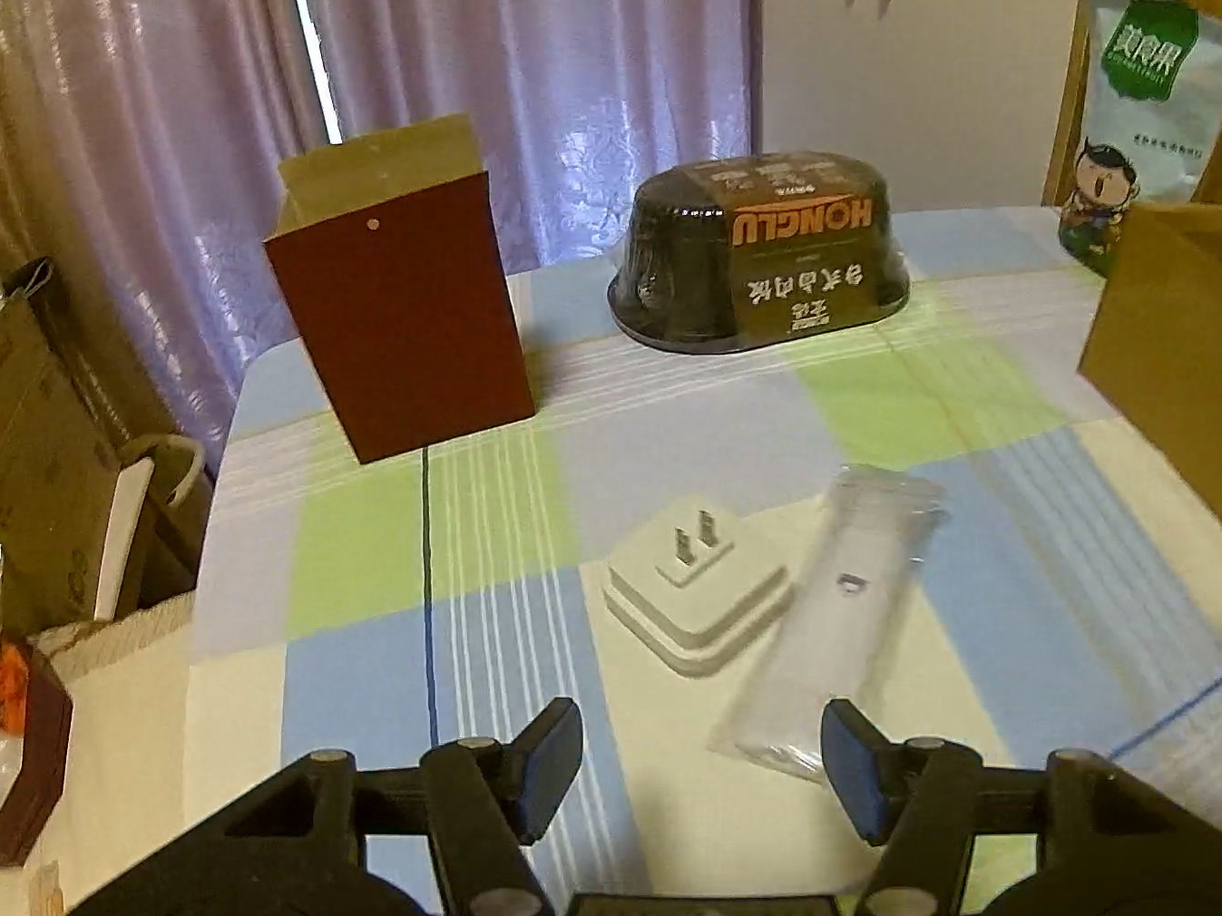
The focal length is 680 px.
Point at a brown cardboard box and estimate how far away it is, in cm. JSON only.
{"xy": [385, 245], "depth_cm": 25.2}
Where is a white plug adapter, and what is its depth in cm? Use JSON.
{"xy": [698, 580], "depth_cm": 25.9}
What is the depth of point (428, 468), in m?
0.338
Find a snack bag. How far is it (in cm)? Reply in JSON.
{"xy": [1166, 69], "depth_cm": 31.6}
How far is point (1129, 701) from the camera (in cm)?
24.6
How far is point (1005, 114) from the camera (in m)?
0.583
